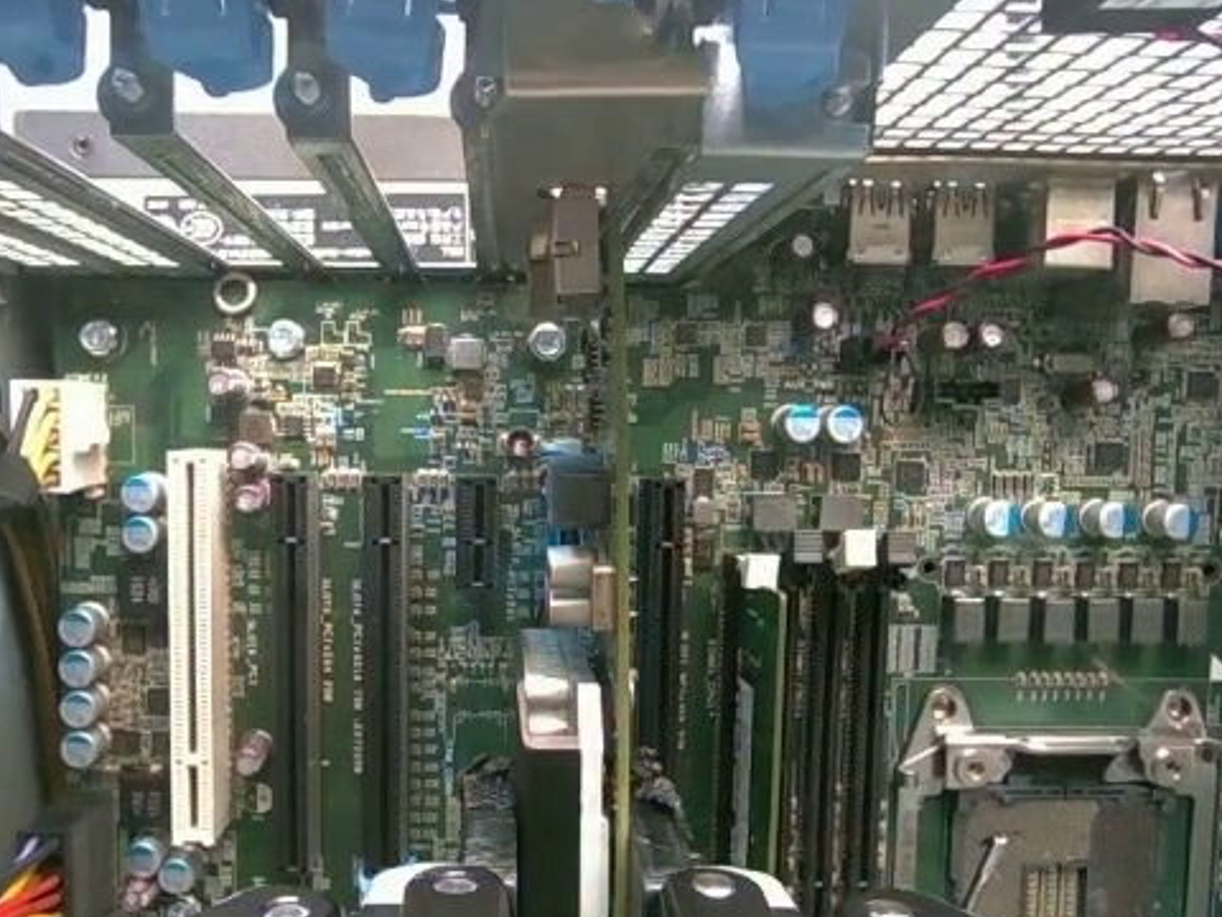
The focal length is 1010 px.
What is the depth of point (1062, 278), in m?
0.207
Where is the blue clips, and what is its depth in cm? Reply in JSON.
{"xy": [199, 1], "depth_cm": 9.9}
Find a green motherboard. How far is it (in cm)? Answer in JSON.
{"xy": [444, 383], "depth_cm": 22.5}
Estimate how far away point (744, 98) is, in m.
0.114
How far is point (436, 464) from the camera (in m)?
0.226
